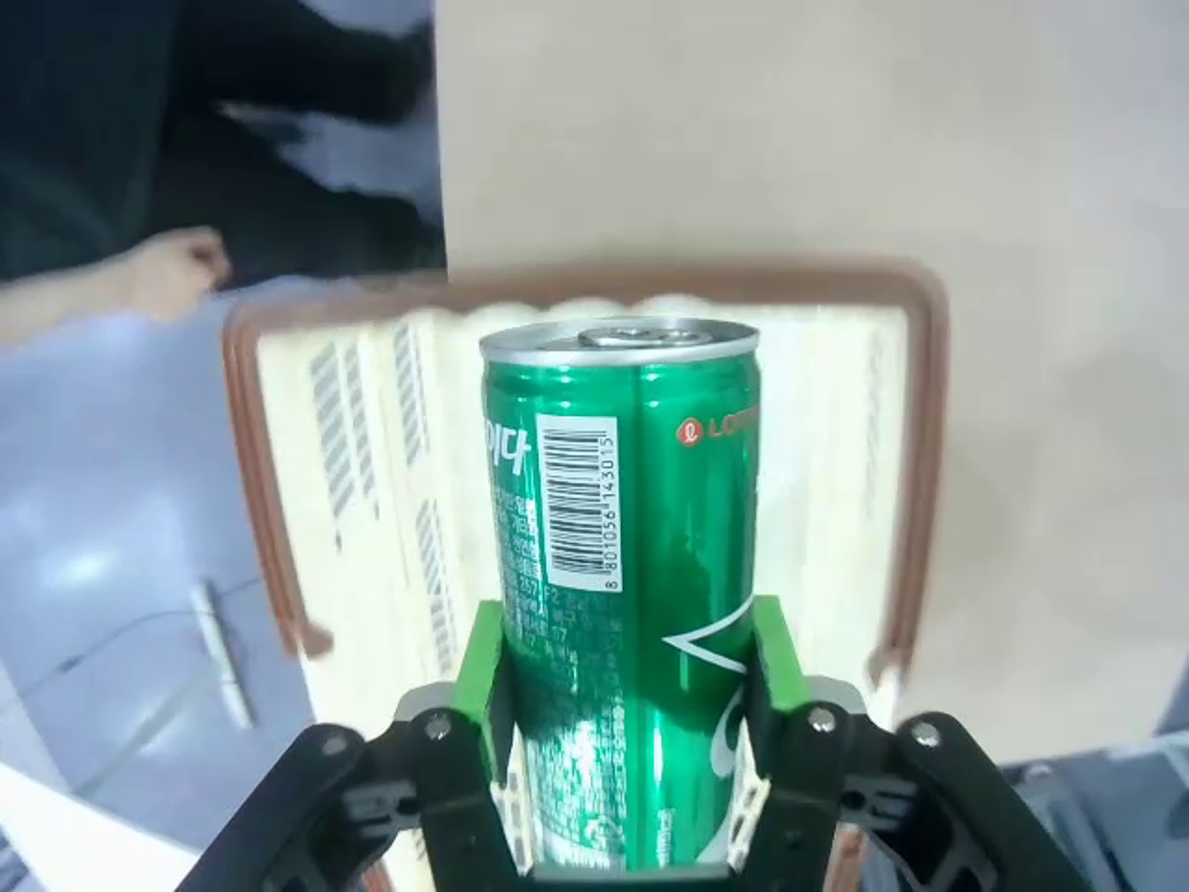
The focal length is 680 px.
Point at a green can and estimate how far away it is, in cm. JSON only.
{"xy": [621, 419], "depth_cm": 10.2}
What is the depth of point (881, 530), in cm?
23.5
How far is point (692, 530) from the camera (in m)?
0.108
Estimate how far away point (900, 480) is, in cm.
20.4
